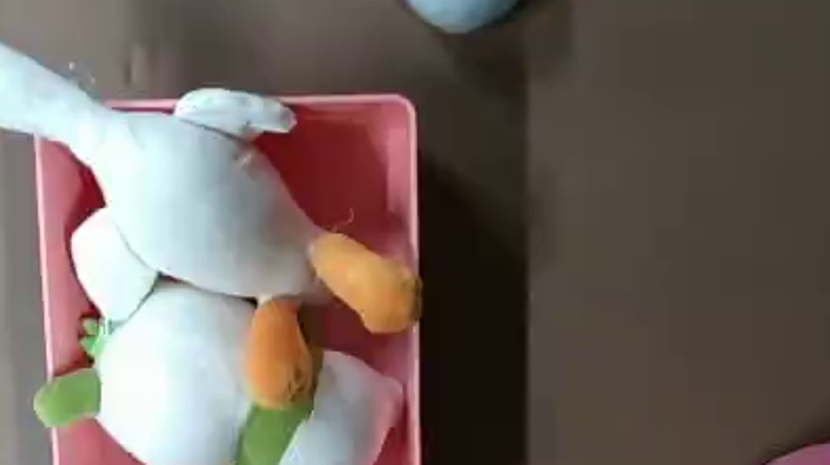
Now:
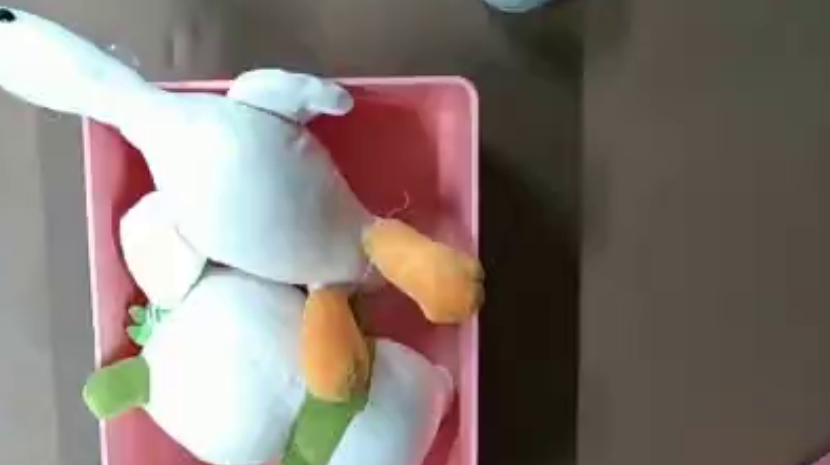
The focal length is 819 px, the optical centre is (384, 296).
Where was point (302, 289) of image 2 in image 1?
[251, 301]
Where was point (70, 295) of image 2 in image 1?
[30, 309]
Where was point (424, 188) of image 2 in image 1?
[373, 203]
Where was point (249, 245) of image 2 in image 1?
[198, 259]
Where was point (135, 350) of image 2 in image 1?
[87, 362]
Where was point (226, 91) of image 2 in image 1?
[172, 110]
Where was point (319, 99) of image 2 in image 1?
[262, 118]
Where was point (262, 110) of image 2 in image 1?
[207, 128]
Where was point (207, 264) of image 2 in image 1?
[158, 277]
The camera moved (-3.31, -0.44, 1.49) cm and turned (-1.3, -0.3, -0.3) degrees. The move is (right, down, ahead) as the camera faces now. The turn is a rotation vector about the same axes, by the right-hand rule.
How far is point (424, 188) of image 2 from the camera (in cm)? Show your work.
In image 1: (373, 203)
Lens distortion: small
Without the rotation = (373, 203) rotated by (1.3, 0.3, 0.3) degrees = (378, 184)
Shift in x = 378 - 424 = -46 px
Pixels from centre = 378 - 384 = -6 px
Depth = (focal length × move right - pixels from centre × move ahead) / shift = (819 × (-3.31) - (-6) × 1.49) / (-46) = (-2710.89 - (-8.94)) / (-46) = -2701.95 / (-46) = 58.7 cm
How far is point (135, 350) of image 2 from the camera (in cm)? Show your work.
In image 1: (87, 362)
Lens distortion: small
Without the rotation = (87, 362) rotated by (1.3, 0.3, 0.3) degrees = (92, 342)
Shift in x = 92 - 135 = -43 px
Pixels from centre = 92 - 384 = -292 px
Depth = (focal length × move right - pixels from centre × move ahead) / shift = (819 × (-3.31) - (-292) × 1.49) / (-43) = (-2710.89 - (-435.08)) / (-43) = -2275.81 / (-43) = 52.9 cm
